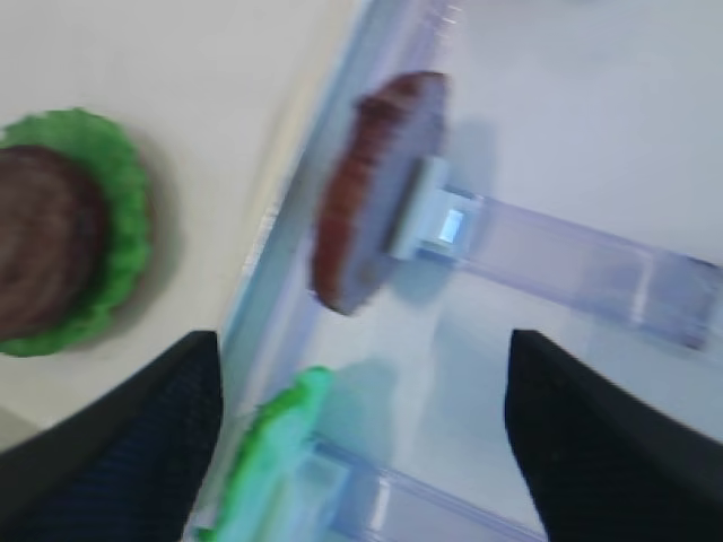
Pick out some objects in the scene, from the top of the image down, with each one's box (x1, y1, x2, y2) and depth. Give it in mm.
white cutting board: [0, 0, 365, 427]; 278 mm
brown toy burger patty: [312, 72, 446, 315]; 159 mm
brown toy burger patty: [0, 146, 107, 340]; 240 mm

